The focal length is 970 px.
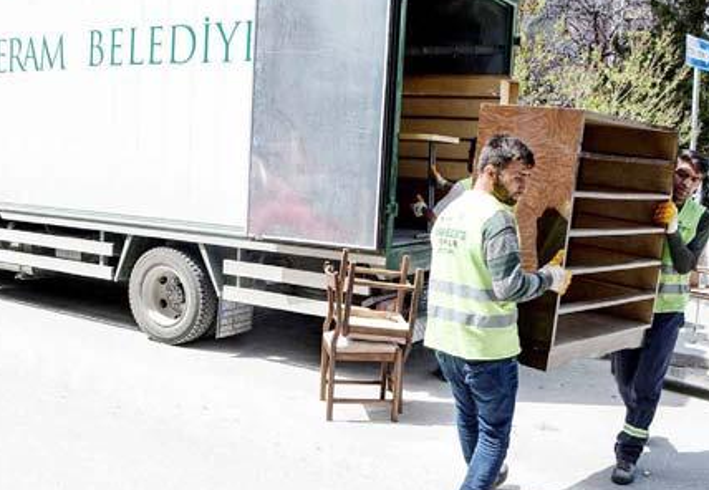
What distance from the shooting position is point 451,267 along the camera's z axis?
165 inches

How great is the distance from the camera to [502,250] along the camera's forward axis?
3997 mm

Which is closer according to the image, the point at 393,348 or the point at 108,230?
the point at 393,348

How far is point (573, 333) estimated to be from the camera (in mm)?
4901

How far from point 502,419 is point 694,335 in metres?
5.07

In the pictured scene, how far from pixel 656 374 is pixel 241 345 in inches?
159

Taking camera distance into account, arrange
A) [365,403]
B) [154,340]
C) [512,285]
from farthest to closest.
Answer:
[154,340], [365,403], [512,285]

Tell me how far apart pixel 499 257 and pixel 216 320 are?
4289 mm

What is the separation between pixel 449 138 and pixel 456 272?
436 cm

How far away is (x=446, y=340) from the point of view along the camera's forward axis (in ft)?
13.9

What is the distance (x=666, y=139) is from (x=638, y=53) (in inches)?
328

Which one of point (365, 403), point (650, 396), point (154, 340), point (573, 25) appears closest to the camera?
point (650, 396)

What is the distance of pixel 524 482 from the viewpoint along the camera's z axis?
5.13 metres

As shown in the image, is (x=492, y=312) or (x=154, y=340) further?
(x=154, y=340)

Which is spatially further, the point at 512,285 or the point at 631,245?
the point at 631,245

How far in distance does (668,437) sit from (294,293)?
2945 mm

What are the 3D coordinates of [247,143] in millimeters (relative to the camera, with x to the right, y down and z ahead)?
(-787, -748, 7188)

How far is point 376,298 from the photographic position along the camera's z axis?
6994 mm

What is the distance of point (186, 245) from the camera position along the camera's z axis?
8.02m

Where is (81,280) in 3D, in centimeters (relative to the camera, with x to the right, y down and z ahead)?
(-315, 41, 1119)

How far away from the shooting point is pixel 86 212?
27.3 ft

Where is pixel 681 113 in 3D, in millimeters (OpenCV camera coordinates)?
(5593, -2247, 16823)

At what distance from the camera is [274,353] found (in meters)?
8.00
